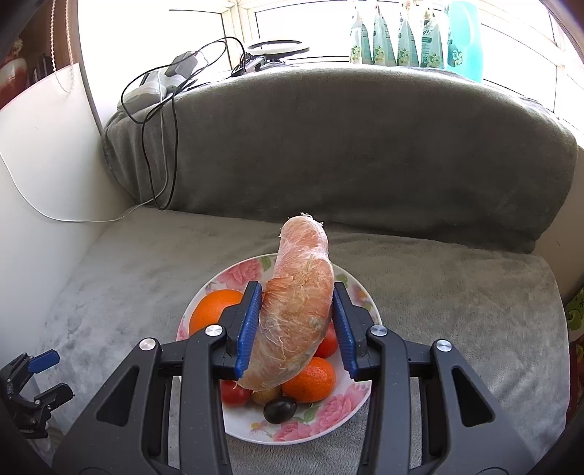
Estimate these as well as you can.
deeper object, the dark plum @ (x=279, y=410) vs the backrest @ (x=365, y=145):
The backrest
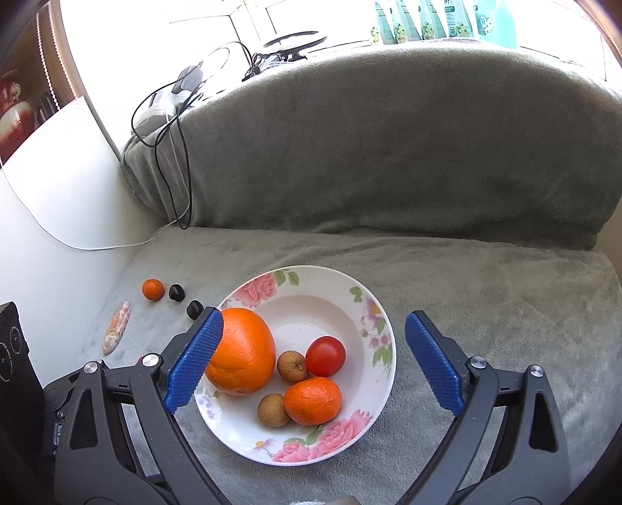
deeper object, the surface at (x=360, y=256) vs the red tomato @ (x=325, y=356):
The surface at (x=360, y=256)
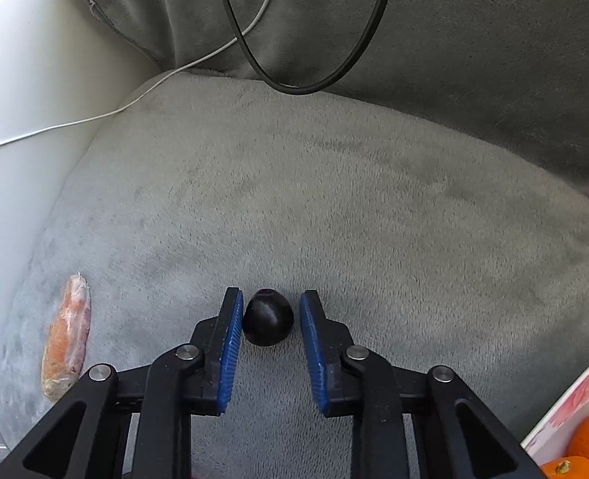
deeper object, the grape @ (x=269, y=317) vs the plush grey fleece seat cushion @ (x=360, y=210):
The plush grey fleece seat cushion
